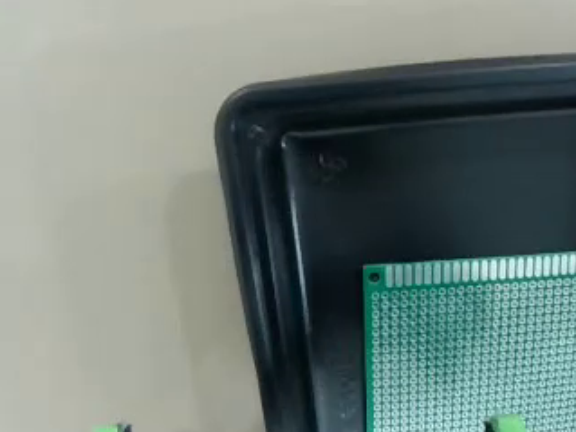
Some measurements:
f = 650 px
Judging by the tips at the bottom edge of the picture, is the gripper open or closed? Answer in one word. Open
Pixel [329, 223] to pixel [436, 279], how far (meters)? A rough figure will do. 0.03
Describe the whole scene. A black tray with raised, rounded edges sits on a plain, light beige surface. A green circuit board covered in rows of small holes lies in the tray, partly cut off by the edge of the picture. Small bright green tips, likely from the gripper, show along the bottom edge.
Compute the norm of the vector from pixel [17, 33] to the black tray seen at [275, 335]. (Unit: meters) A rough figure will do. 0.10
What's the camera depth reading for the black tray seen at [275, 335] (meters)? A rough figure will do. 0.14
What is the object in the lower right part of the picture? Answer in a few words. A green perforated circuit board
